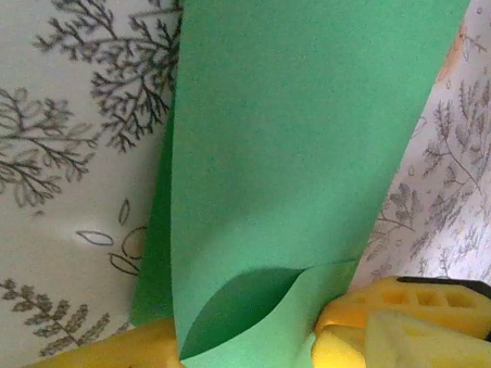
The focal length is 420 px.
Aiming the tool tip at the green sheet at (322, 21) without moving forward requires 9 mm to the right and 62 mm up.
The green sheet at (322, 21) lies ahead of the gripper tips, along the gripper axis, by 32 mm.
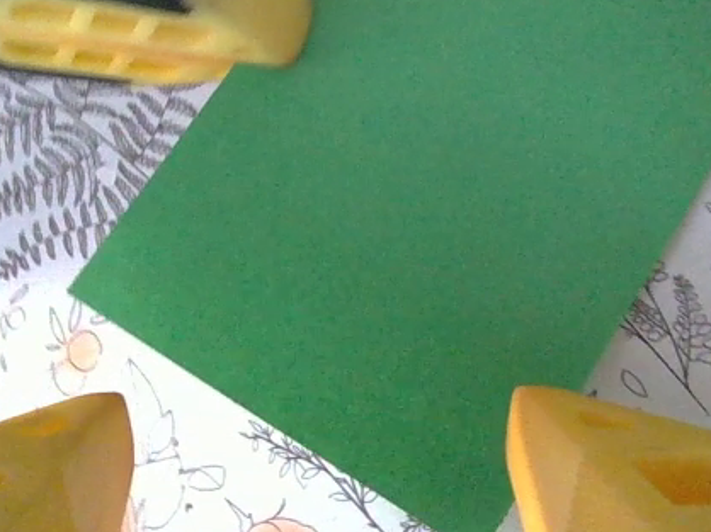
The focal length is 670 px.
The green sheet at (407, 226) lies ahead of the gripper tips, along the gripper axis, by 61 mm.
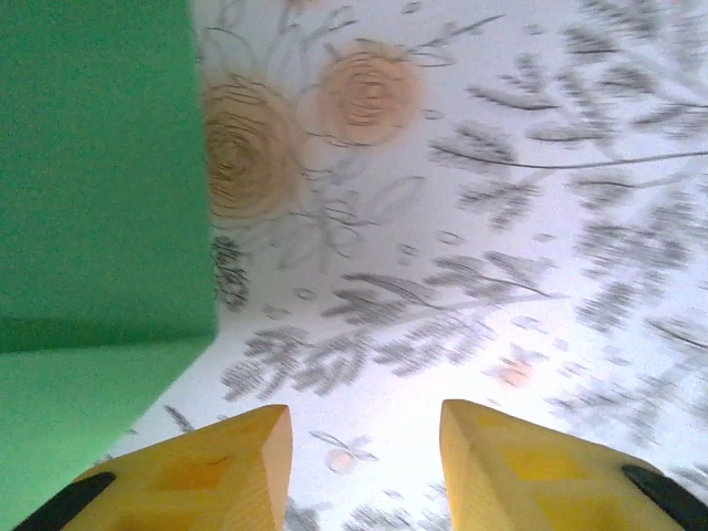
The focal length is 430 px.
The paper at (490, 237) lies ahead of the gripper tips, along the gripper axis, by 54 mm.
